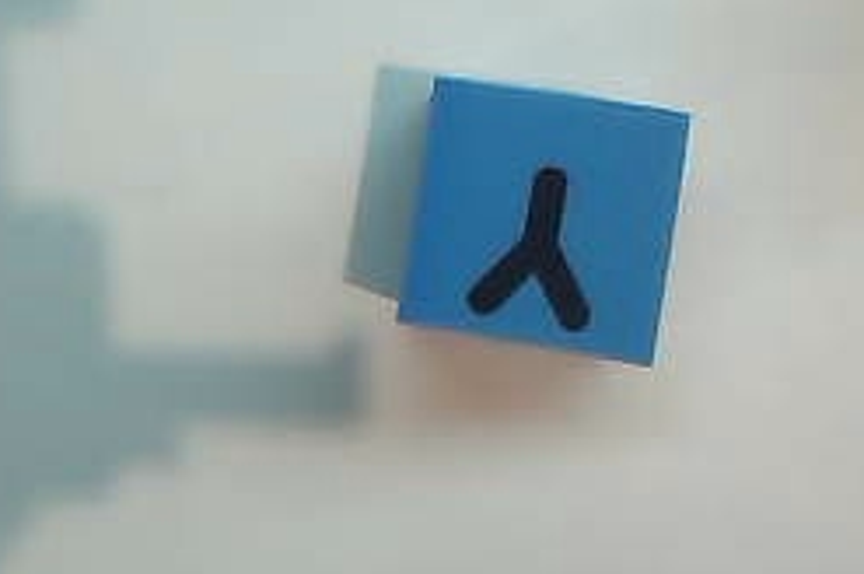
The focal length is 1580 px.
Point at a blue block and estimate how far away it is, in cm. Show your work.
Position in the image: (550, 190)
Endpoints: (419, 199), (668, 238)
Size in the image = sqrt((668 - 419)^2 + (238 - 199)^2) = 252 px
Actual size: about 4.8 cm
Depth = focal length * actual size / size in the image = 1580 * 4.8 / 252 = 30.1 cm
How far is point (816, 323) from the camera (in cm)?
35.2
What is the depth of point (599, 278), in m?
0.31
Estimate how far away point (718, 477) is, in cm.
35.4
